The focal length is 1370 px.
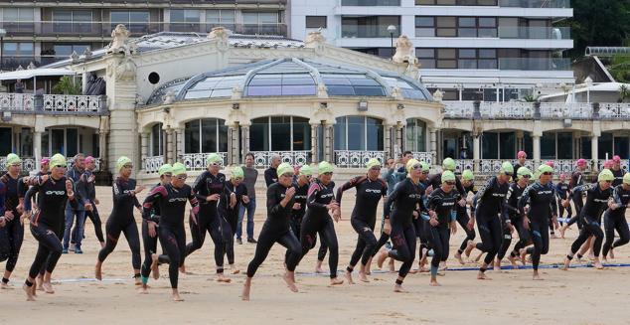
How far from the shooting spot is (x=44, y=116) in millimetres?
52125

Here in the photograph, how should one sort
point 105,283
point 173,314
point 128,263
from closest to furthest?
1. point 173,314
2. point 105,283
3. point 128,263

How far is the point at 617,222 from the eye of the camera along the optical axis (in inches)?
948

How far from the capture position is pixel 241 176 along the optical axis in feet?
78.3

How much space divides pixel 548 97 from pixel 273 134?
25.7m

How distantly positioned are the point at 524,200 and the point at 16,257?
321 inches

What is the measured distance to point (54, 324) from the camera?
15492mm

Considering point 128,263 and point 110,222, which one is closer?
point 110,222

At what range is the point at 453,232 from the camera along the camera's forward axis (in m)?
21.5

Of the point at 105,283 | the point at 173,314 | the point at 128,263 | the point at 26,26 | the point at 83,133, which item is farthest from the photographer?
the point at 26,26

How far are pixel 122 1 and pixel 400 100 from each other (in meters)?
32.9

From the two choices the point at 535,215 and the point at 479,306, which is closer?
the point at 479,306

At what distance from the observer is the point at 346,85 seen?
163 feet

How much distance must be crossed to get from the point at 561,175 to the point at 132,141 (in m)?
22.4

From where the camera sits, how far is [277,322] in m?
15.8

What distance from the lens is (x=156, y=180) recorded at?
166 ft

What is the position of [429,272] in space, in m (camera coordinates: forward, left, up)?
(22.52, -1.88, -1.81)

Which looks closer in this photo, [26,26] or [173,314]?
[173,314]

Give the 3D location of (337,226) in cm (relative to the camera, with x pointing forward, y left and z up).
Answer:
(3488, -57, -162)

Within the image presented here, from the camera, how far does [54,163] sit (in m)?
18.6

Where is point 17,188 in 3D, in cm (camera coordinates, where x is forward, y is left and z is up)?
(1898, 411, -36)

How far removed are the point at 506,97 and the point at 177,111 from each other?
29825mm

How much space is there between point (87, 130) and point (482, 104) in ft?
55.9
